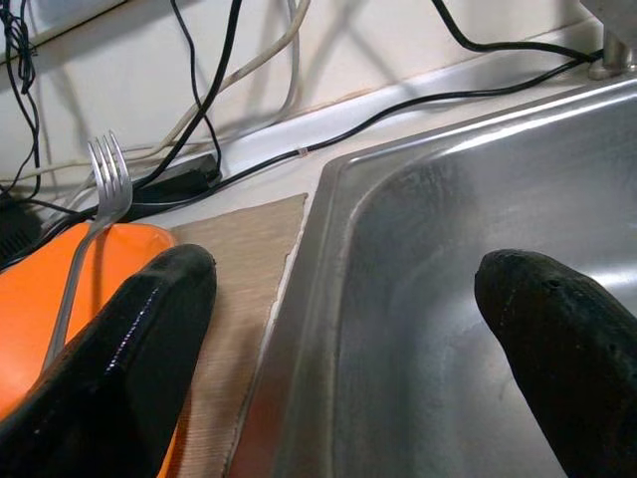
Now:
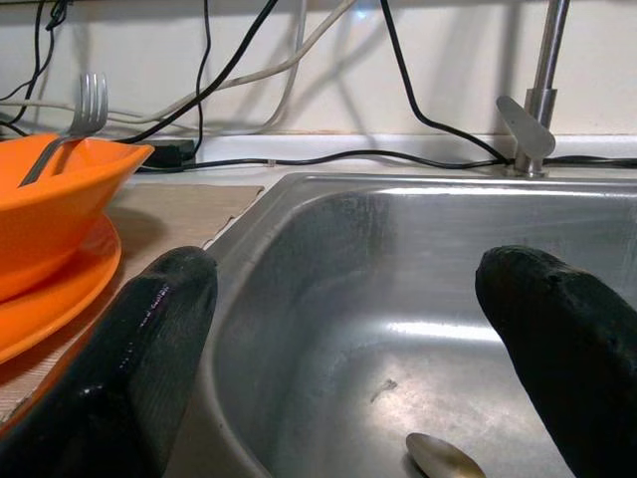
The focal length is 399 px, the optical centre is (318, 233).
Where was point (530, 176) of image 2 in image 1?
[631, 71]
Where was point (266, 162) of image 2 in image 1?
[297, 154]
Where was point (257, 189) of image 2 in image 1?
[301, 199]
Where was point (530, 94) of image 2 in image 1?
out of view
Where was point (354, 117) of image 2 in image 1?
[380, 66]
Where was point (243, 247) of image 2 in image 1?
[315, 306]
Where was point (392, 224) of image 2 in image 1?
[466, 186]
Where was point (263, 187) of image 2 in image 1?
[306, 194]
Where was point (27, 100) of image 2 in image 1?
[38, 168]
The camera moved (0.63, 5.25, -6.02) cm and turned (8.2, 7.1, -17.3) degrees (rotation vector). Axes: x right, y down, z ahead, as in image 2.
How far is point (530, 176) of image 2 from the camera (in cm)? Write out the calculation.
In image 1: (631, 71)
Lens distortion: small
Without the rotation = (631, 71) rotated by (-8.2, -7.1, 17.3) degrees = (572, 225)
Parallax in y = 225 - 176 = 49 px
Pixels from centre = 225 - 233 = -8 px
Depth = (focal length · move down - pixels from centre · move ahead) / parallax = (399 · 5.25 - (-8) · (-6.02)) / 49 = (2094.75 - 48.16) / 49 = 2046.59 / 49 = 41.8 cm
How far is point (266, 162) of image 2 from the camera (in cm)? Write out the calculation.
In image 1: (297, 154)
Lens distortion: small
Without the rotation = (297, 154) rotated by (-8.2, -7.1, 17.3) degrees = (264, 201)
Parallax in y = 201 - 162 = 39 px
Pixels from centre = 201 - 233 = -32 px
Depth = (focal length · move down - pixels from centre · move ahead) / parallax = (399 · 5.25 - (-32) · (-6.02)) / 39 = (2094.75 - 192.64) / 39 = 1902.11 / 39 = 48.8 cm
